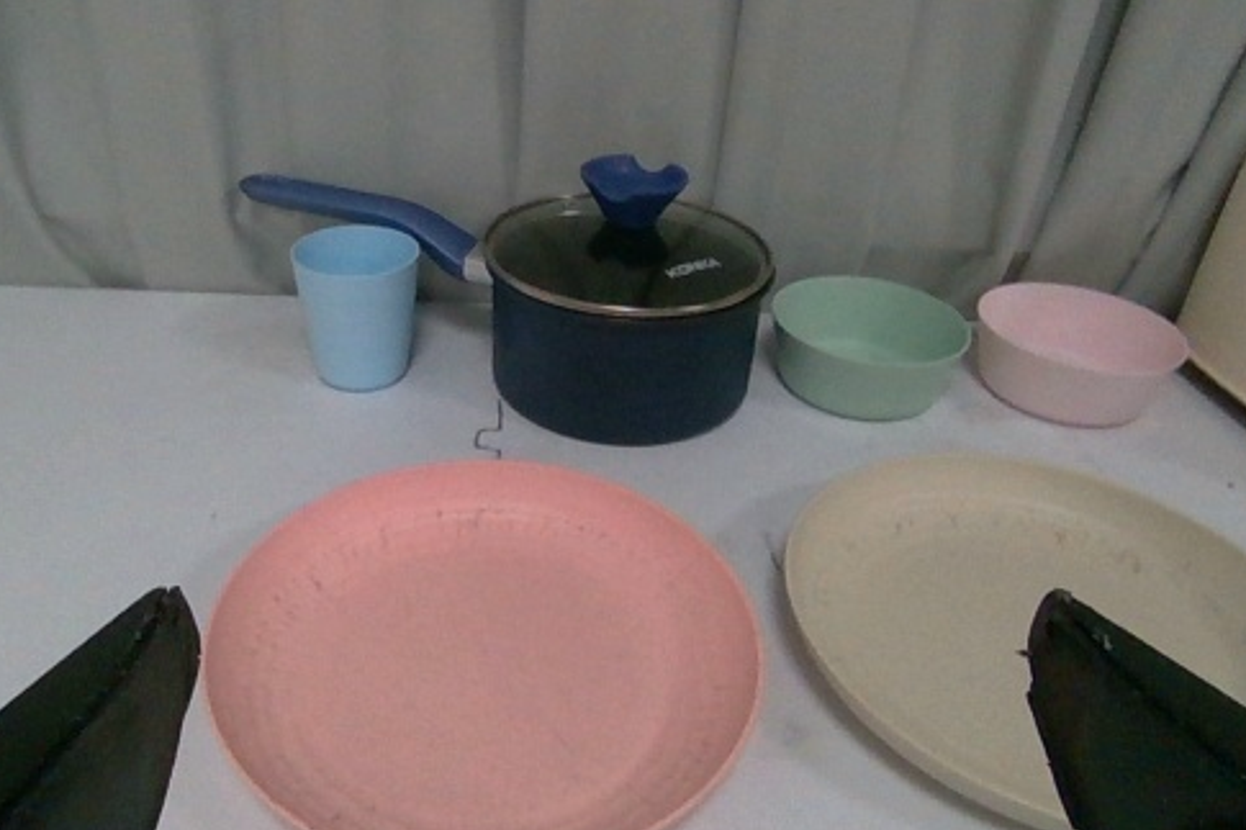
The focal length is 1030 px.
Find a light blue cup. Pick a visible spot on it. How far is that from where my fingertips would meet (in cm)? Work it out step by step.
Where the fingertips would meet: at (588, 598), depth ≈ 10.2 cm
Light blue cup: at (353, 271), depth ≈ 64.1 cm
Forward = object depth − fingertip depth = 64.1 − 10.2 = 53.9 cm
Right of the fingertips ≈ -9.9 cm
Down from the fingertips ≈ -9.1 cm
Straight-line distance = √(forward² + right² + down²) = √(53.9² + (-9.9)² + (-9.1)²) = 55.6 cm
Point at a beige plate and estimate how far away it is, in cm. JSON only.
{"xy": [923, 561], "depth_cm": 49.6}
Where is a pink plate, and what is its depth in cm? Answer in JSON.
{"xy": [484, 669], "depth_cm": 43.5}
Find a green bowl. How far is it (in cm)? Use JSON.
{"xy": [843, 327], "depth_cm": 68.4}
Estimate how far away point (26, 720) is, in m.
0.078
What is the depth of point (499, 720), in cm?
41.1
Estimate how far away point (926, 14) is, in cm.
59.9
